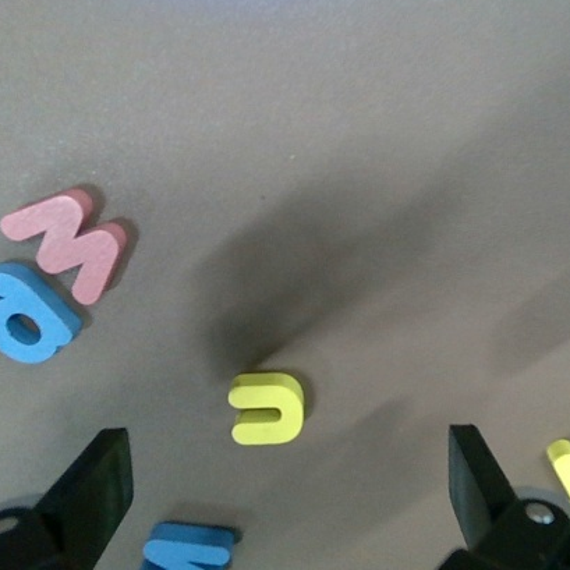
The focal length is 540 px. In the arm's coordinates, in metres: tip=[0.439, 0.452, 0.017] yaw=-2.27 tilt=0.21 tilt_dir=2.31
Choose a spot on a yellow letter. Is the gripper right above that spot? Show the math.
Yellow letter: pixel (265, 407)
Spot straight below the gripper: (294, 406)
Offset right in the picture ≈ -0.011 m
Offset up in the picture ≈ -0.005 m
Picture right, in the arm's axes = (cos(yaw), sin(yaw)) = (cos(-2.27), sin(-2.27)) = (-0.644, -0.765)
Picture up, in the arm's axes = (-sin(yaw), cos(yaw)) = (0.765, -0.644)
Move = offset right × picture right + offset up × picture up = -0.011 × (-0.644, -0.765) + (-0.005) × (0.765, -0.644) = (0.003, 0.012) m
Target = tip + move = (0.439, 0.452) + (0.003, 0.012) = (0.442, 0.464) m
Distance to move = √(0.003² + 0.012²) = 0.012 m
Lined up (within 0.02 m)? 0.012 < 0.02, so yes
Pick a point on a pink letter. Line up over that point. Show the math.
Pink letter: pixel (66, 243)
Spot straight below the gripper: (294, 406)
Offset right in the picture ≈ -0.066 m
Offset up in the picture ≈ 0.057 m
Picture right, in the arm's axes = (cos(yaw), sin(yaw)) = (cos(-2.27), sin(-2.27)) = (-0.644, -0.765)
Picture up, in the arm's axes = (-sin(yaw), cos(yaw)) = (0.765, -0.644)
Move = offset right × picture right + offset up × picture up = -0.066 × (-0.644, -0.765) + 0.057 × (0.765, -0.644) = (0.086, 0.014) m
Target = tip + move = (0.439, 0.452) + (0.086, 0.014) = (0.525, 0.466) m
Distance to move = √(0.086² + 0.014²) = 0.087 m
Lined up already (within 0.02 m)? 0.087 ≥ 0.02, so no
